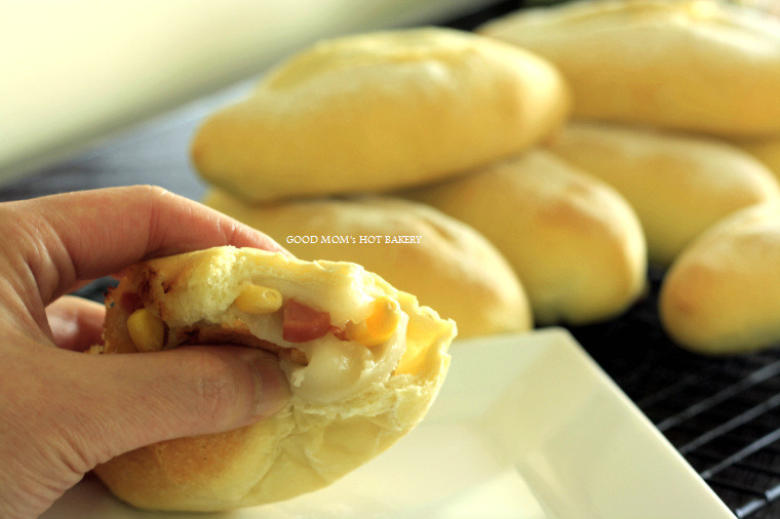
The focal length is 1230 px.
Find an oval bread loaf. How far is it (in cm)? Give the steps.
Position in the image: (380, 114)
Edges: (192, 151), (561, 80)
Apparent size = √((561 − 192)² + (151 − 80)²) = 376 px
Actual size ≈ 13.0 cm
Distance = focal length × actual size / apparent size = 1230 × 13.0 / 376 = 42.5 cm
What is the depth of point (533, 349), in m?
0.354
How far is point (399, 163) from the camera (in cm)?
41.9
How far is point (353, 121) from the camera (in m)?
0.415
